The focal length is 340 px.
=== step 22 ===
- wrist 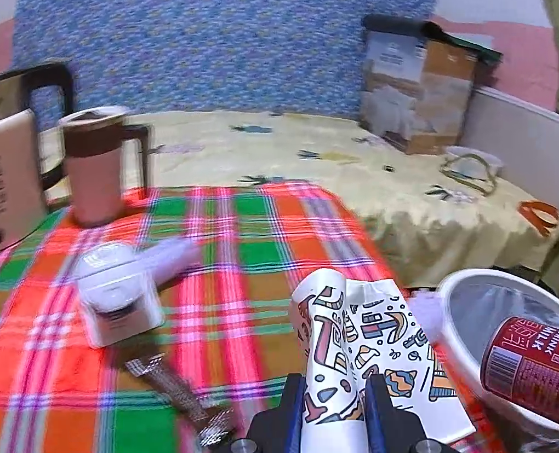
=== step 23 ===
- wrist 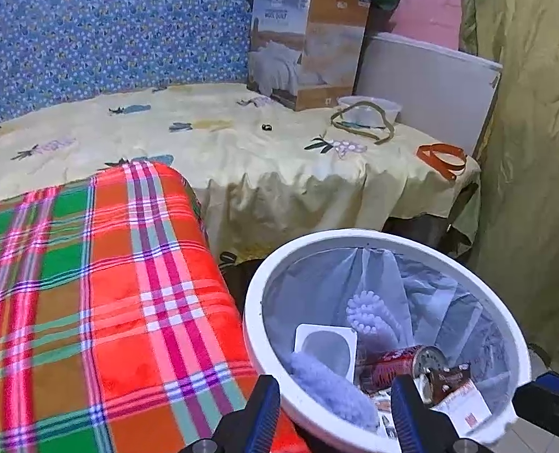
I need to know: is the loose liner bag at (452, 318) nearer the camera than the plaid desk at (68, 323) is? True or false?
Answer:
False.
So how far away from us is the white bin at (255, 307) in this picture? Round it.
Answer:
Approximately 22 cm.
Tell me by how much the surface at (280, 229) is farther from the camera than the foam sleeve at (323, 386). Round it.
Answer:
Approximately 43 cm.
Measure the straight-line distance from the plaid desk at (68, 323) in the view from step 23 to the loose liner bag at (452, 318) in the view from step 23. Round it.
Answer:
Approximately 34 cm.
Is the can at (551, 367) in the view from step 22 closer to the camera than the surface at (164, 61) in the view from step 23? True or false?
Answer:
True.
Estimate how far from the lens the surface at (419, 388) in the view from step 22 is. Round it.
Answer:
Approximately 11 cm.
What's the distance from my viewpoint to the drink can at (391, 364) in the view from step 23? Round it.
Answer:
Approximately 25 cm.
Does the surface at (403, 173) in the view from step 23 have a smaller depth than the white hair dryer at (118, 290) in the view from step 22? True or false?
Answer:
False.
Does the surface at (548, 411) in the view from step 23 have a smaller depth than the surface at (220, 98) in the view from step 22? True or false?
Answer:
True.
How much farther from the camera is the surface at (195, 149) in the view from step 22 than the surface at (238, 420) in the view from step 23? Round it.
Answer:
82 cm.
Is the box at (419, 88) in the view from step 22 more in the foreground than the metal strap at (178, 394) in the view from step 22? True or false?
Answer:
False.
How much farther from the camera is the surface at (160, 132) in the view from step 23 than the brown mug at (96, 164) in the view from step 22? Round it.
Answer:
45 cm.
